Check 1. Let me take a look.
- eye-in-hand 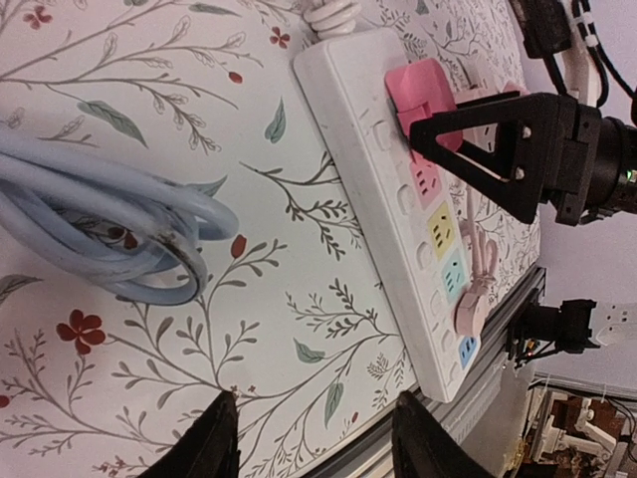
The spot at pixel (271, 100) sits 6.7 inches from the camera.
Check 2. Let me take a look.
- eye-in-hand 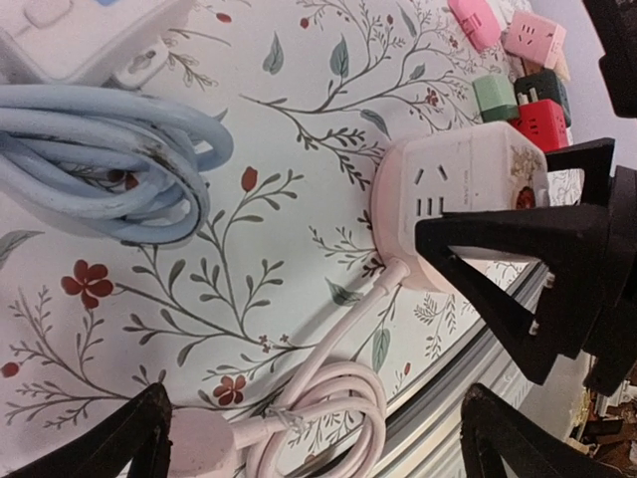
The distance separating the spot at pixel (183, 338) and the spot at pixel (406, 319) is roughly 5.4 inches.
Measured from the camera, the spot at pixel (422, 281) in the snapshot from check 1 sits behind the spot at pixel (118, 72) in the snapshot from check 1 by 4.0 inches.
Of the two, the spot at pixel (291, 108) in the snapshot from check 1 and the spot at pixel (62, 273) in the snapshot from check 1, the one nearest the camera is the spot at pixel (62, 273) in the snapshot from check 1.
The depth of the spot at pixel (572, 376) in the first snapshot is 24.6 inches.
